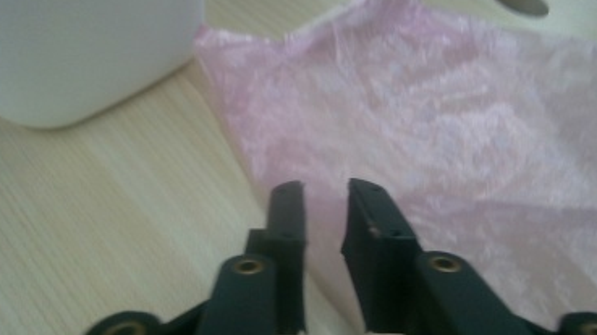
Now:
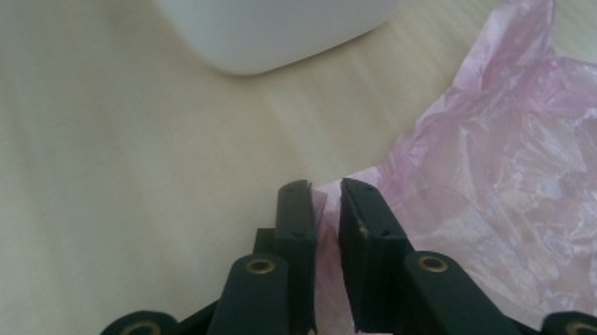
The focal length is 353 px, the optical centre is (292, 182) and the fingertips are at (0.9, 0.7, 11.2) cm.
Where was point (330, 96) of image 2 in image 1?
[149, 127]
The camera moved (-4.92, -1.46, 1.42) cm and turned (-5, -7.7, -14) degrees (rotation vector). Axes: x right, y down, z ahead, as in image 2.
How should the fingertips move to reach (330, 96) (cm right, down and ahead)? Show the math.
Match in image 1: (149, 127)
Lens distortion: small
With the camera's turn undone = (149, 127) rotated by (5, 7.7, 14) degrees = (219, 71)
Parallax in x = 219 - 330 = -111 px
Pixels from centre = 219 - 292 = -73 px
Depth = (focal length · move right - pixels from centre · move ahead) / parallax = (353 · (-4.92) - (-73) · 1.42) / (-111) = (-1736.76 - (-103.66)) / (-111) = -1633.1 / (-111) = 14.7 cm
Right of the camera = (x - centre x) · depth / focal length = (330 - 292) · 14.7 / 353 = 1.6 cm
Down from the camera = (y - centre y) · depth / focal length = (96 - 182) · 14.7 / 353 = -3.6 cm
From the fingertips = (right, down, depth) - fingertips = (1.6, -3.6, 14.7) - (0.9, 0.7, 11.2) = (0.7, -4.3, 3.5) cm
Between the fingers? no
